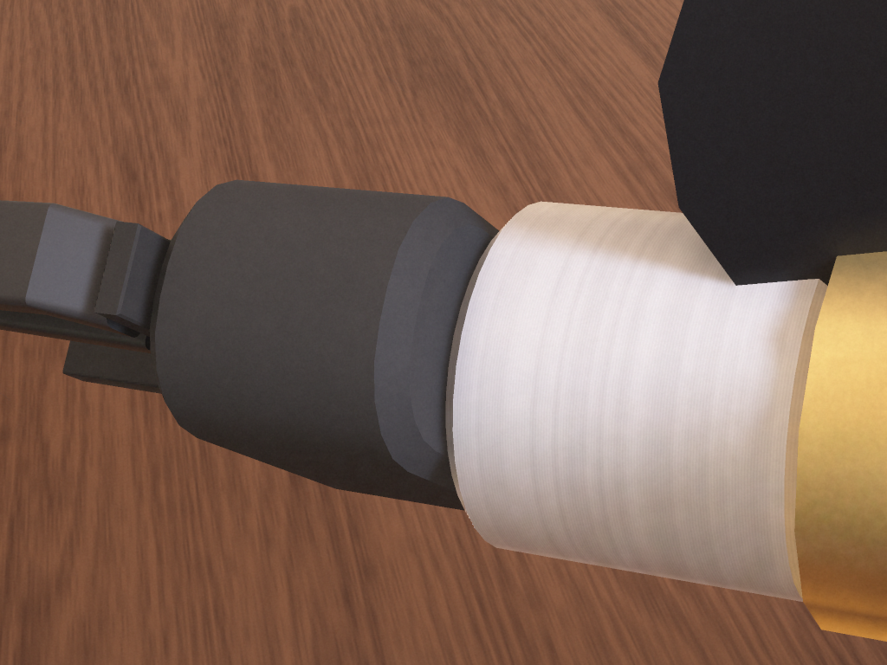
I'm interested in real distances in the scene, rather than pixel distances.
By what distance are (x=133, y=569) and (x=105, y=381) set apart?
22.1cm

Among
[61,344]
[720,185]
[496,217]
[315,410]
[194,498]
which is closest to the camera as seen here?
[720,185]

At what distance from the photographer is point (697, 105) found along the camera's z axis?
29.5 centimetres

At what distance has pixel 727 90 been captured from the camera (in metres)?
0.293

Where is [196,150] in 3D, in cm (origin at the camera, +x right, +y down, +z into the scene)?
(-14.1, -10.4, 100.5)

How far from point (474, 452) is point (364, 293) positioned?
3.7 centimetres

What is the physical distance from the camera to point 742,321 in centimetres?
30.5

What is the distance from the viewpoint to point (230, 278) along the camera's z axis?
1.073 feet

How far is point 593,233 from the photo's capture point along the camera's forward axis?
12.97 inches

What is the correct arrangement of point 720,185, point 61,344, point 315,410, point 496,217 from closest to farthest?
point 720,185, point 315,410, point 61,344, point 496,217

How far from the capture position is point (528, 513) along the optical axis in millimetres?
328

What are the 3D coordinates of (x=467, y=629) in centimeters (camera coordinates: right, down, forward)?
(0.8, 10.4, 62.0)

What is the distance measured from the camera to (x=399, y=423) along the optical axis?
31.7cm

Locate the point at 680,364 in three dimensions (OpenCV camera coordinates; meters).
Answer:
(0.041, 0.006, 0.306)

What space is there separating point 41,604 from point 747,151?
40.9 cm

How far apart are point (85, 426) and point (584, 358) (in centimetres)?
46.3

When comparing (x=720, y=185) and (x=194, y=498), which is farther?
(x=194, y=498)

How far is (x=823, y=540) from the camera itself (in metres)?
0.295

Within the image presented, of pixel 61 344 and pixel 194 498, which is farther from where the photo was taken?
pixel 61 344

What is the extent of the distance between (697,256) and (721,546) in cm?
5.2

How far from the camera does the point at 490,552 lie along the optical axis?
2.168 feet
